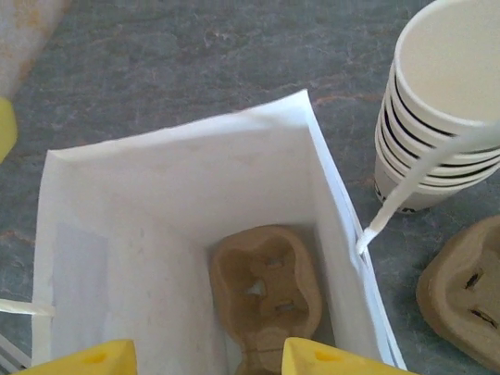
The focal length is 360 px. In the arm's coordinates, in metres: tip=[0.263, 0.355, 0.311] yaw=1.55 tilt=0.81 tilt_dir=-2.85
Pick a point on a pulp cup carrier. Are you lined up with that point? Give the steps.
Pulp cup carrier: pixel (264, 282)
Spot straight below the gripper: (298, 339)
Gap right in the picture ≈ -0.028 m
Gap up in the picture ≈ 0.054 m
Picture right, in the arm's axes = (cos(yaw), sin(yaw)) = (cos(1.55), sin(1.55)) = (0.021, 1.000)
Picture up, in the arm's axes = (-sin(yaw), cos(yaw)) = (-1.000, 0.021)
Move = gap right · picture right + gap up · picture up = -0.028 · (0.021, 1.000) + 0.054 · (-1.000, 0.021) = (-0.055, -0.027) m
Goal = tip + move = (0.263, 0.355) + (-0.055, -0.027) = (0.208, 0.328) m
Length of the move = √((-0.055)² + (-0.027)²) = 0.061 m
Lined up (within 0.02 m)? 0.061 ≥ 0.02, so no
